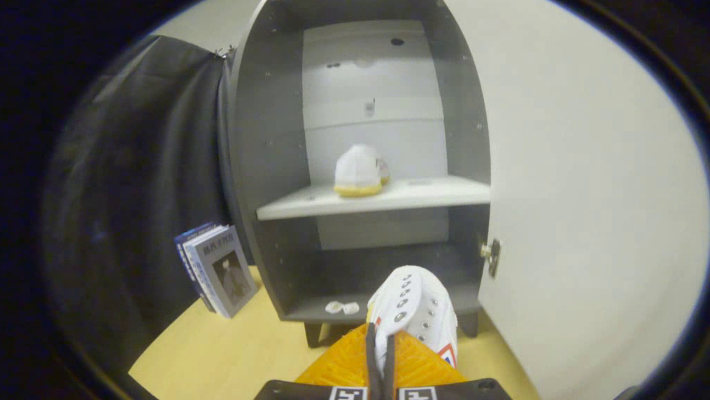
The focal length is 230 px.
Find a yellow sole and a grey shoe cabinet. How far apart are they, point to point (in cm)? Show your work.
Yellow sole: at (359, 191), depth ≈ 26.6 cm
Grey shoe cabinet: at (265, 149), depth ≈ 30.6 cm
Difference in the image plane ≈ 18.6 cm
Depth difference = 30.6 − 26.6 = 4.0 cm
Straight-line distance = √(difference in the image plane² + depth difference²) = √(18.6² + 4.0²) = 19.0 cm
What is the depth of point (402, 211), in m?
0.572
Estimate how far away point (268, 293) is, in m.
0.335
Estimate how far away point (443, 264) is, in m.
0.482
